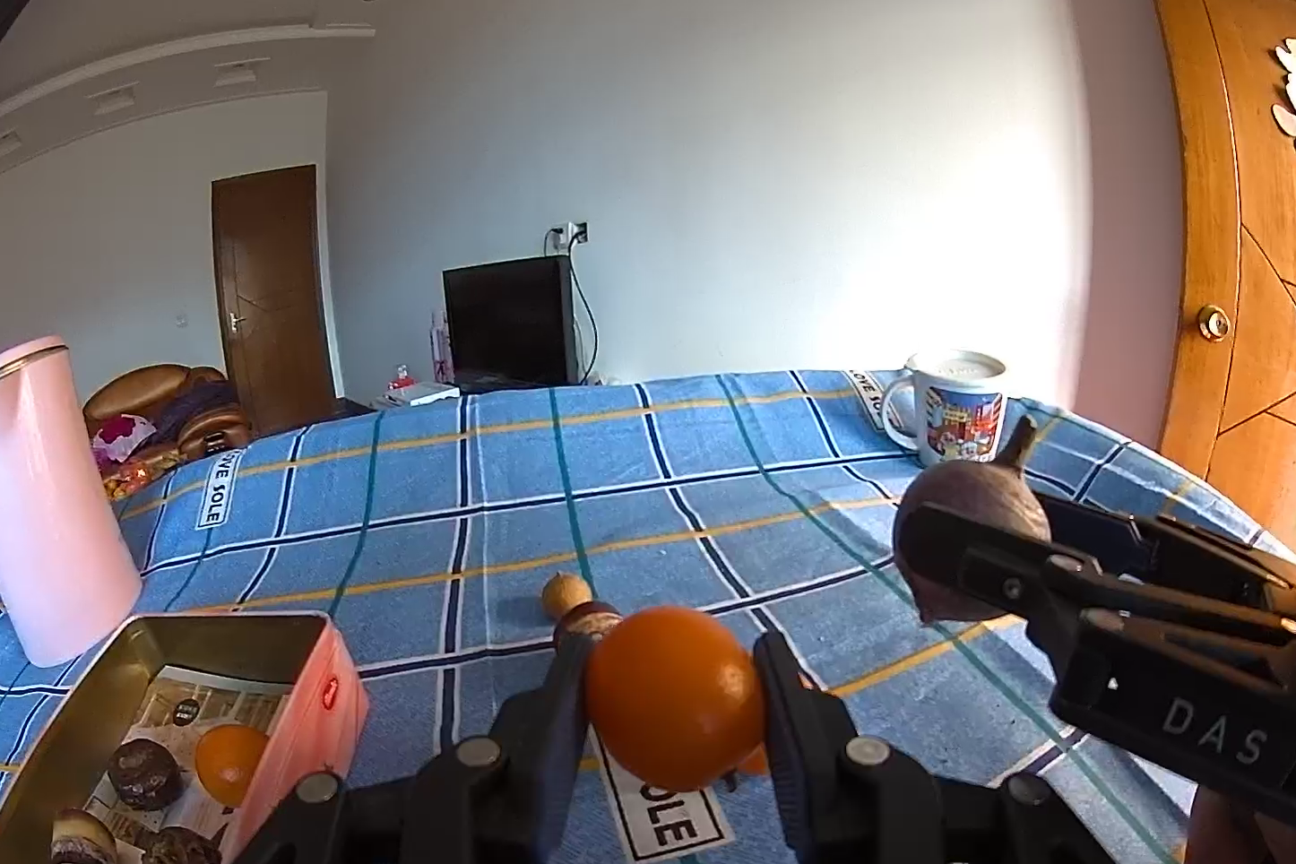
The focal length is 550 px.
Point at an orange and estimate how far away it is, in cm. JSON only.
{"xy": [670, 682], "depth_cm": 9.7}
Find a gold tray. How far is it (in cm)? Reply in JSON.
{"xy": [267, 646], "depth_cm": 19.8}
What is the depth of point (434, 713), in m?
0.207
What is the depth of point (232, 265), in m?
2.726
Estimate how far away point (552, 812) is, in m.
0.073
